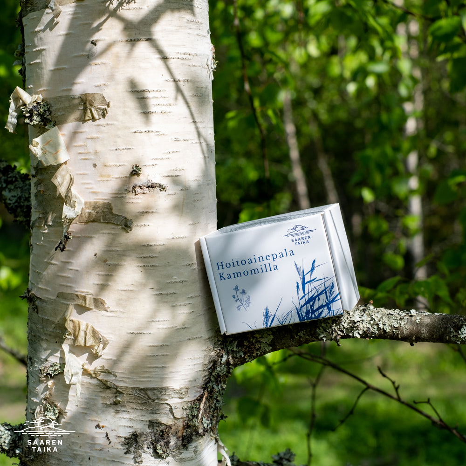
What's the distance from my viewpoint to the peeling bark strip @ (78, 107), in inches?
17.7
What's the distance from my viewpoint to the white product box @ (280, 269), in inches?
18.4
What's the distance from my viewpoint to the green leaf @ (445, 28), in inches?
26.6
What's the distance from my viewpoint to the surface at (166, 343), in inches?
18.1
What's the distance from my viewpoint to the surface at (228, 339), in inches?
19.2
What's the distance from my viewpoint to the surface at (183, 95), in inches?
18.0
